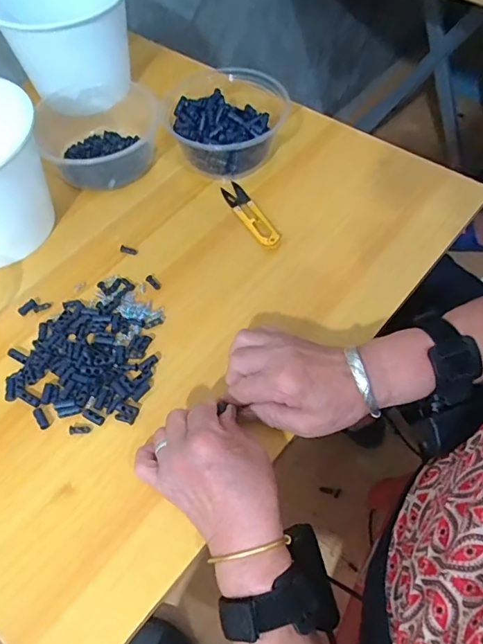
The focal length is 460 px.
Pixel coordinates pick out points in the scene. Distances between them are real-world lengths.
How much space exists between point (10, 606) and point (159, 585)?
0.100 metres

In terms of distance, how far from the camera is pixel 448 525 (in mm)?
258

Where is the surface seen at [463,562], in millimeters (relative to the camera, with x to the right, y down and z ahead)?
(113, 123, 227)

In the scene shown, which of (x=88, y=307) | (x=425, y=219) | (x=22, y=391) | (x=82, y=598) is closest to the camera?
(x=82, y=598)

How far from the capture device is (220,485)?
287mm

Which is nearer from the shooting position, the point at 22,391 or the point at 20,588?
the point at 20,588

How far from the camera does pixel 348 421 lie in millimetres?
335

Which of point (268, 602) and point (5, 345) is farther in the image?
point (5, 345)

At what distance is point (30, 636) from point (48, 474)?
0.109 m

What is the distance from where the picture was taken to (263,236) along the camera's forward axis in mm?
465

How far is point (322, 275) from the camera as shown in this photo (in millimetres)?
444

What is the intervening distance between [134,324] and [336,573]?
54.4 centimetres

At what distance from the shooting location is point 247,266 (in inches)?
17.75

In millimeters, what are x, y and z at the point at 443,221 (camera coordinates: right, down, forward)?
(199, -97, 474)

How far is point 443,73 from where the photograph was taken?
90.0 centimetres

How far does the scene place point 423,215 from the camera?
0.481 meters

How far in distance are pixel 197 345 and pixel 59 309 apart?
0.446ft

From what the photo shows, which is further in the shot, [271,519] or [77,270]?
[77,270]

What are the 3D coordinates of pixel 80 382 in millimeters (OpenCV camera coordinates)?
(-135, 52, 384)

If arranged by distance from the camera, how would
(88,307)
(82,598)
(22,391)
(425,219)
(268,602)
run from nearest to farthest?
1. (268,602)
2. (82,598)
3. (22,391)
4. (88,307)
5. (425,219)

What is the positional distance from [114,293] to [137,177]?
0.520 ft

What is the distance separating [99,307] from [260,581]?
0.274 meters

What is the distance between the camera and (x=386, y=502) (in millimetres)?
709
